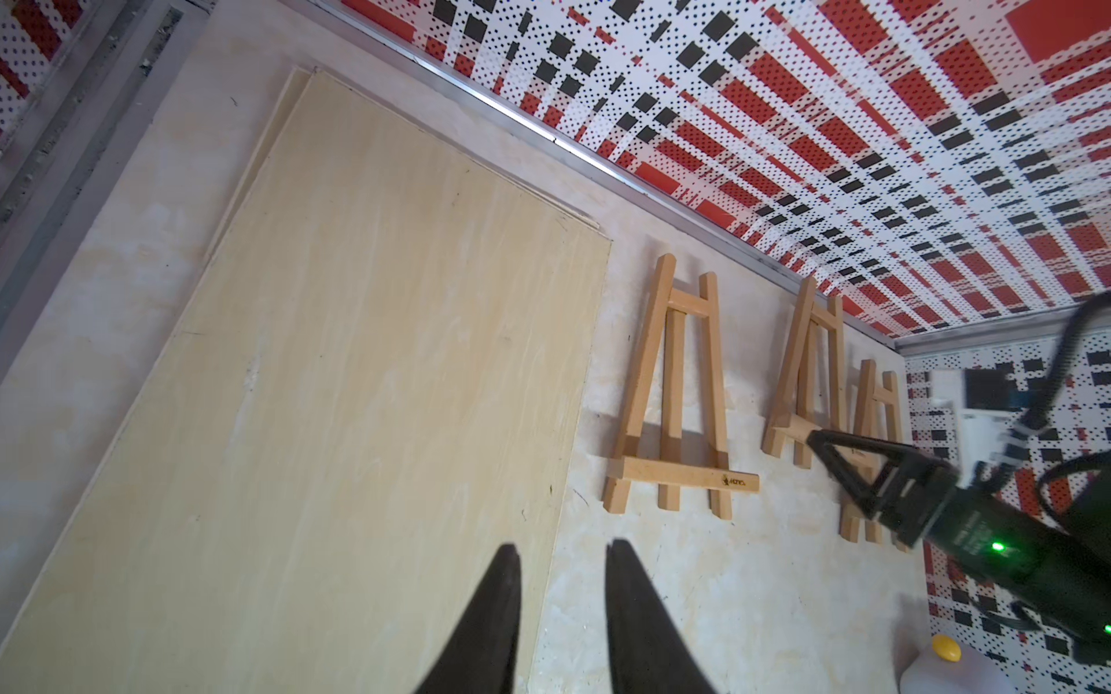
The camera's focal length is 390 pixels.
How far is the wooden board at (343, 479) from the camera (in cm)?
27.2
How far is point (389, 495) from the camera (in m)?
0.30
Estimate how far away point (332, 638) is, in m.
0.27
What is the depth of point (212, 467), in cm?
25.5
